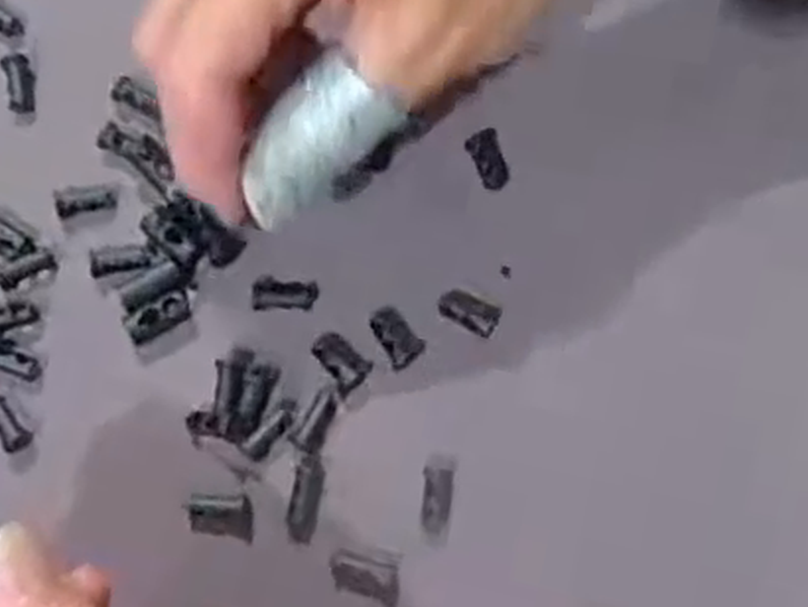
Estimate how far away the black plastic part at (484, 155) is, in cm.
32.1
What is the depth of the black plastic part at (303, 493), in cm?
29.6
